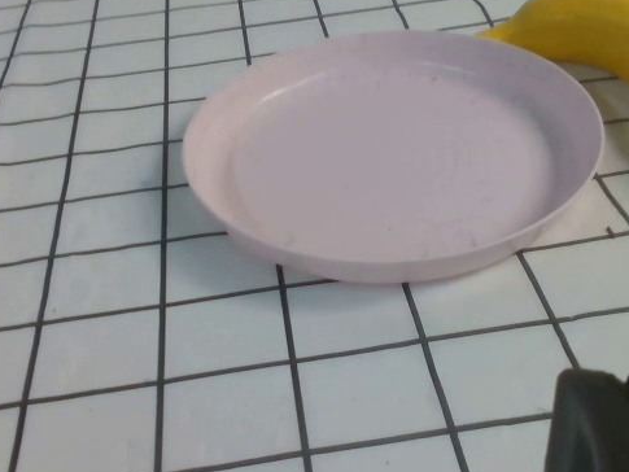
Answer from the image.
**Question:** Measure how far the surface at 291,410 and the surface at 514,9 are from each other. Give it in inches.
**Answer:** Just about 12 inches.

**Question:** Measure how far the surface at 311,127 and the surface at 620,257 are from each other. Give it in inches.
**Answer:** Just about 6 inches.

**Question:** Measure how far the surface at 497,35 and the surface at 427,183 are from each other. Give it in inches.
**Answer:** Just about 5 inches.

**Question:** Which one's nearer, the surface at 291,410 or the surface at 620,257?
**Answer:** Going with the surface at 291,410.

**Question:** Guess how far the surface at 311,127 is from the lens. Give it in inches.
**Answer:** I'd estimate 16 inches.

